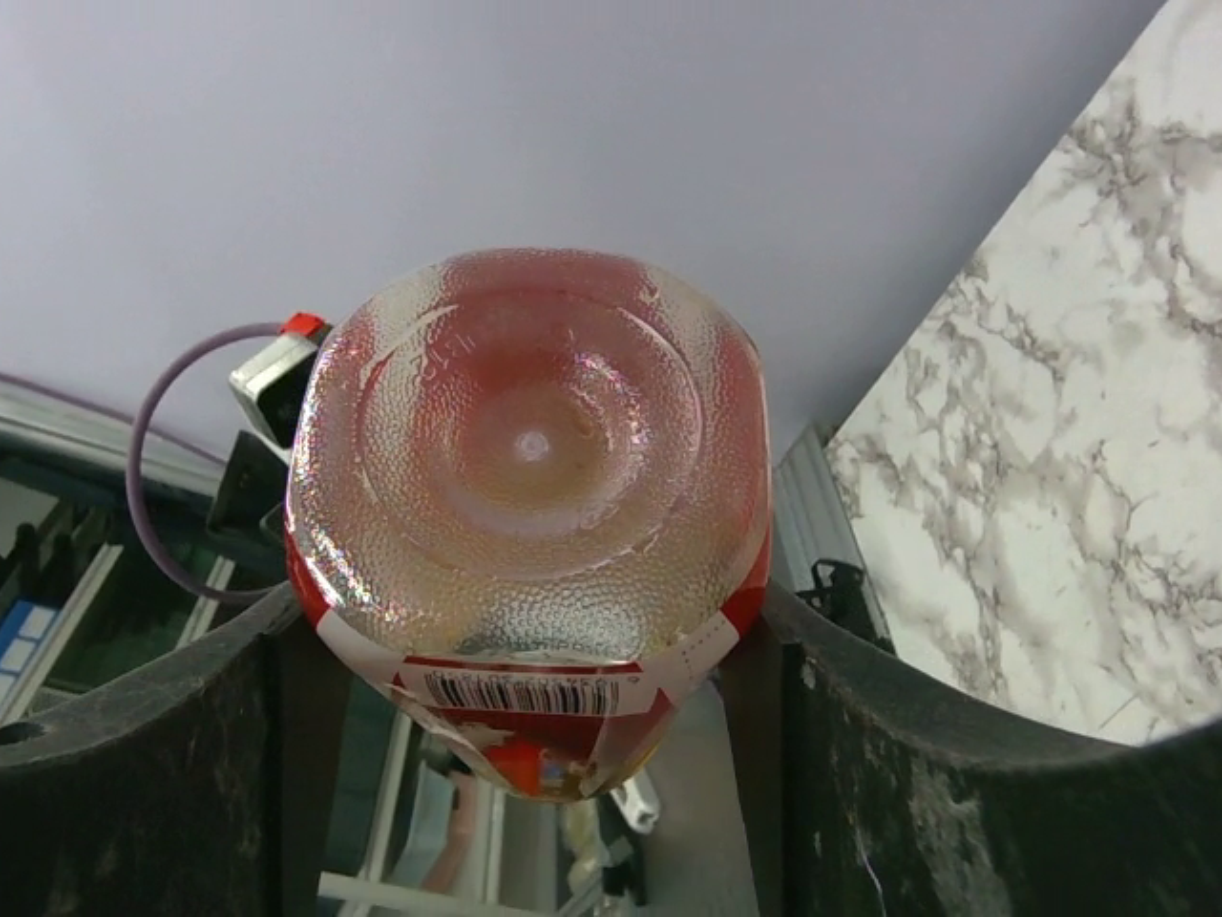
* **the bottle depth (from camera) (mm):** 104
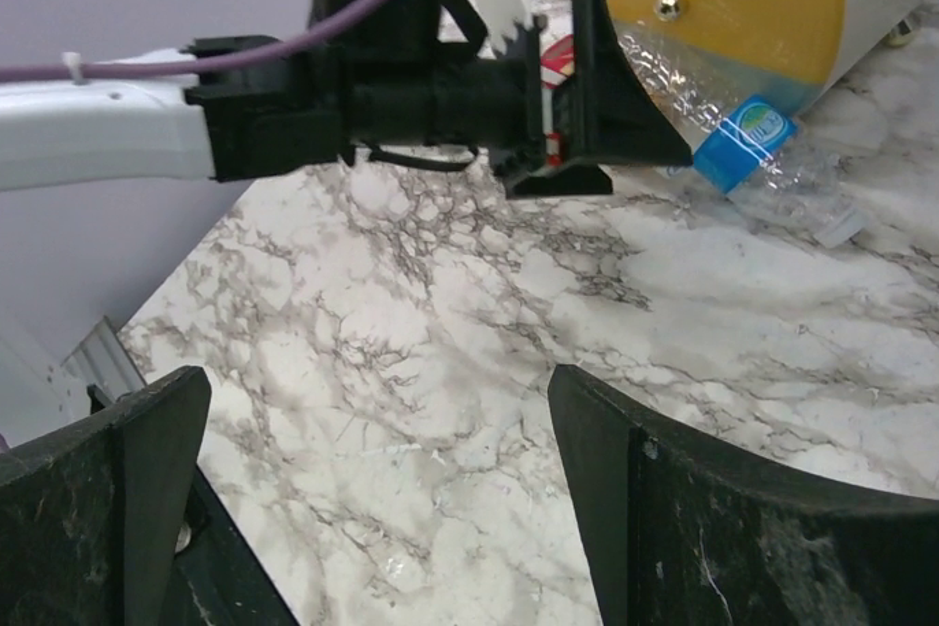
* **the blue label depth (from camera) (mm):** 415
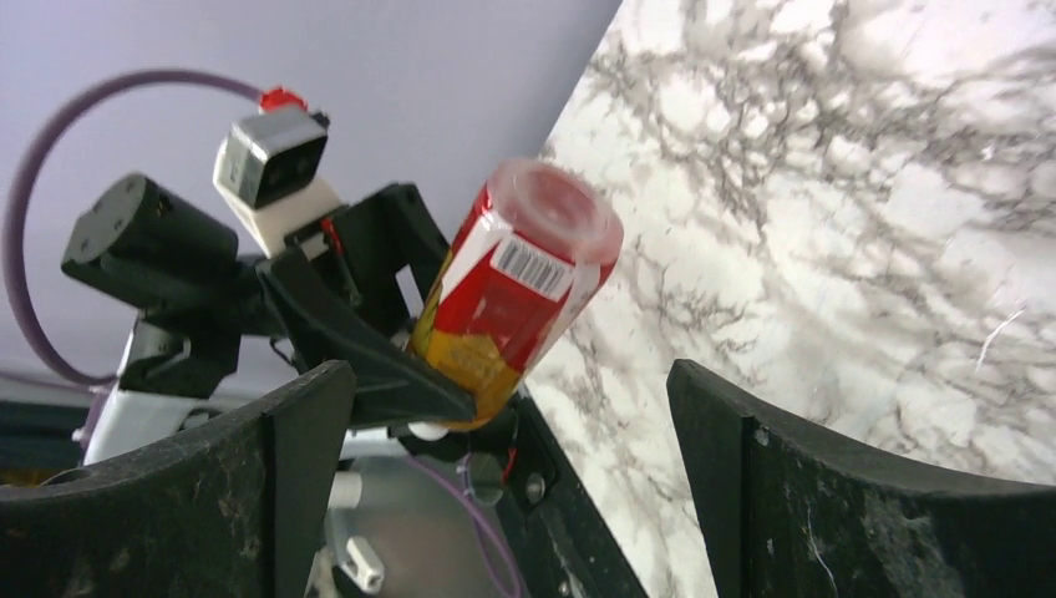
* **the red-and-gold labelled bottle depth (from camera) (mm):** 214
